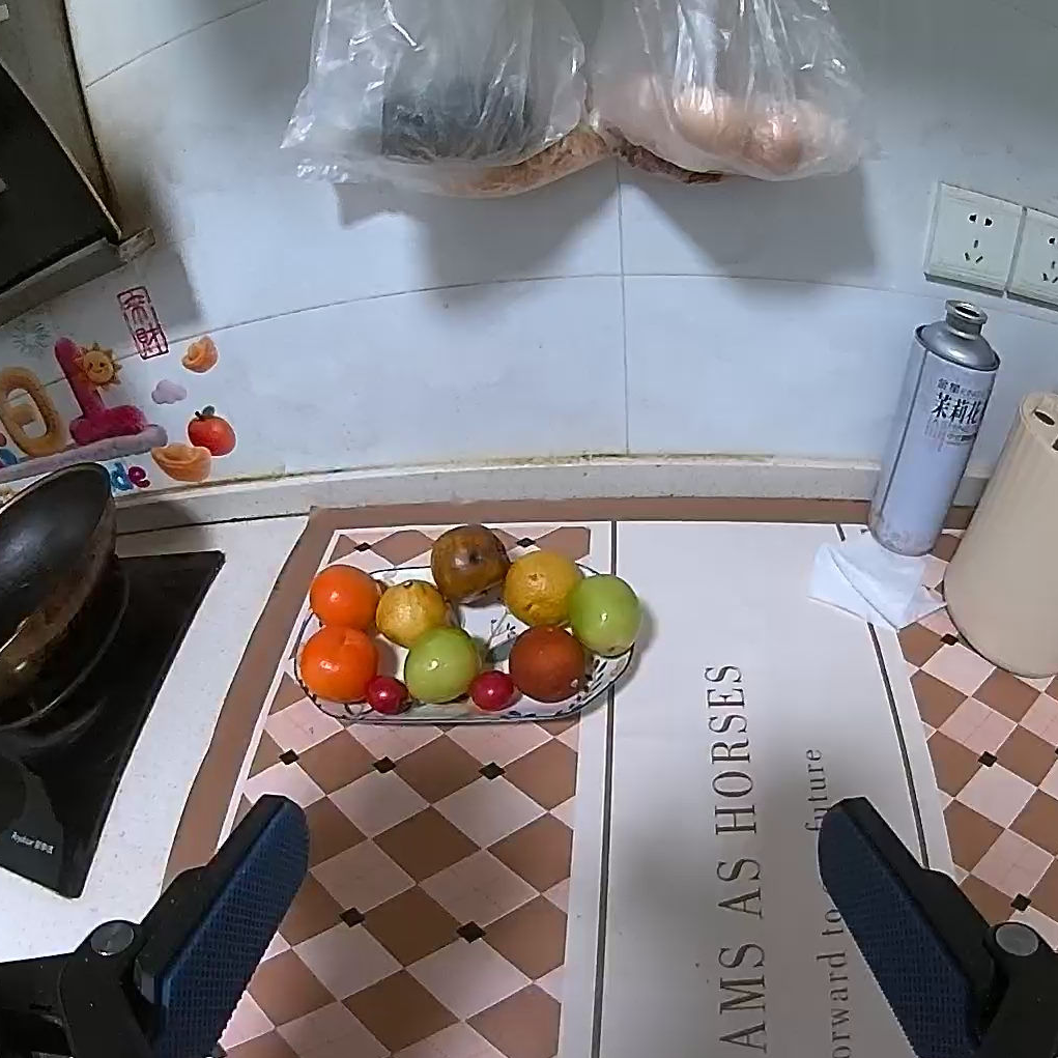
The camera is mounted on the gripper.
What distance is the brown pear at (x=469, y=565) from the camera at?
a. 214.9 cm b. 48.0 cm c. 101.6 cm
b. 48.0 cm
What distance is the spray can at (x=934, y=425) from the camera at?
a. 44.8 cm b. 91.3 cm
a. 44.8 cm
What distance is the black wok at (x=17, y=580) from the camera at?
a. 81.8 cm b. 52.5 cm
b. 52.5 cm
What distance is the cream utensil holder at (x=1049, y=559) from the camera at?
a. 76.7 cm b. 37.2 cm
b. 37.2 cm
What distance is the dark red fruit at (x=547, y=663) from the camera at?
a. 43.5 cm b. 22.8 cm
a. 43.5 cm
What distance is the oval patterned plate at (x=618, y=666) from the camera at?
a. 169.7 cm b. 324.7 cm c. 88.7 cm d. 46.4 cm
d. 46.4 cm
